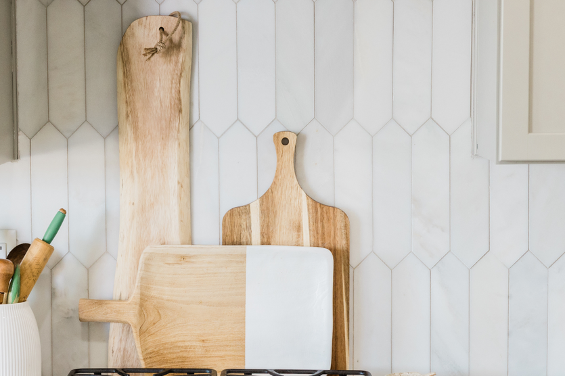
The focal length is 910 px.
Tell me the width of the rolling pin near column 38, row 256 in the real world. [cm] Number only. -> 4
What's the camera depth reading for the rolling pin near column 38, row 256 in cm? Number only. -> 174
